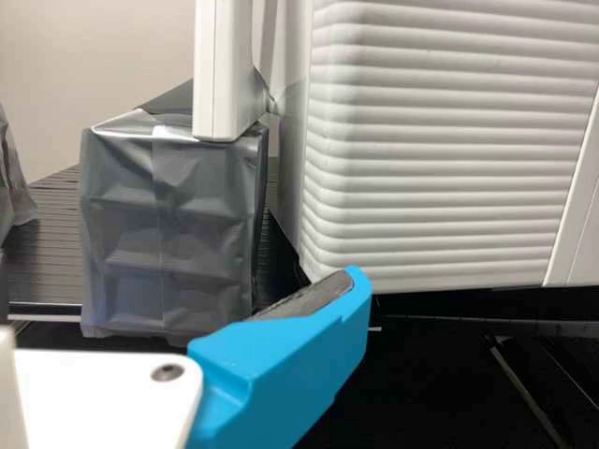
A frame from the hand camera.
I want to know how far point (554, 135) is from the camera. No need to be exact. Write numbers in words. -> one hundred ninety-three millimetres
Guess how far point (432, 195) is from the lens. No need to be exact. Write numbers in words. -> one hundred ninety-two millimetres
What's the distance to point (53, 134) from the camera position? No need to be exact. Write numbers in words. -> seven hundred ninety-one millimetres
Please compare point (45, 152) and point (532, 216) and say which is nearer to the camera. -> point (532, 216)
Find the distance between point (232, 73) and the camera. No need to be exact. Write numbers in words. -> one hundred eighty-four millimetres
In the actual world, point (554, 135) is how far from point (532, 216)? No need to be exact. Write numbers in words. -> forty millimetres
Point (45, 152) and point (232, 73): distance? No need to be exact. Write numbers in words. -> seven hundred seventy-eight millimetres
